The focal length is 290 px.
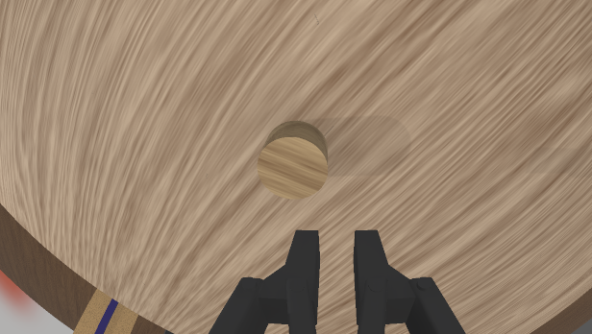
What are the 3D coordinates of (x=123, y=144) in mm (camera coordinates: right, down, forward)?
(-119, -16, 173)

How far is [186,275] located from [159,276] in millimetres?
35

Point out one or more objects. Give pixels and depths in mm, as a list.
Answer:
- cylinder [294,160]: 141 mm

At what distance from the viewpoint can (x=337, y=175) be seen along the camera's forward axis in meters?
0.169

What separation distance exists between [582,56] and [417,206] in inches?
6.30

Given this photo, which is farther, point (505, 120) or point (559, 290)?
point (559, 290)

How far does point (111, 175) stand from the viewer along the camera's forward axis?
186 millimetres

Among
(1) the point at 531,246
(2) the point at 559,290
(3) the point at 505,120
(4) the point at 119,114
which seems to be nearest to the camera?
(3) the point at 505,120

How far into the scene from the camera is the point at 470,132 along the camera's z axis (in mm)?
146

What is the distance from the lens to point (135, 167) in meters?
0.181

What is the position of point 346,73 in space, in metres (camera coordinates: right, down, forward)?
(0.025, -0.048, 0.139)

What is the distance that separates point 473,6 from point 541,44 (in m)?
0.053

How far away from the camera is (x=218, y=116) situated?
0.157 m

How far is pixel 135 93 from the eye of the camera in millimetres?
154

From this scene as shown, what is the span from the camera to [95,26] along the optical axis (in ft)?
0.440

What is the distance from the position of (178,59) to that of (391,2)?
0.116m

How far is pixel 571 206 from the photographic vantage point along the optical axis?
0.532 feet

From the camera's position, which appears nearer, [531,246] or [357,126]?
[357,126]
